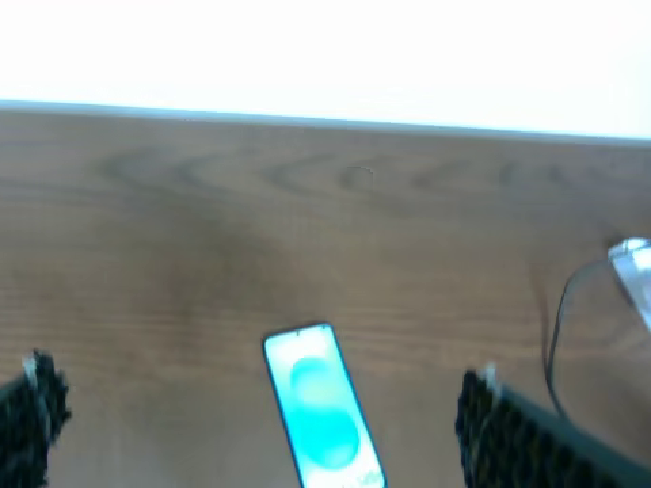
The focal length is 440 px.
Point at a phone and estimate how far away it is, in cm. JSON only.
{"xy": [337, 461], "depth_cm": 38.5}
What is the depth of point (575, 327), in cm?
51.1
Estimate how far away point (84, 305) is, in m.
0.42
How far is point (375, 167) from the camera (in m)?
0.58
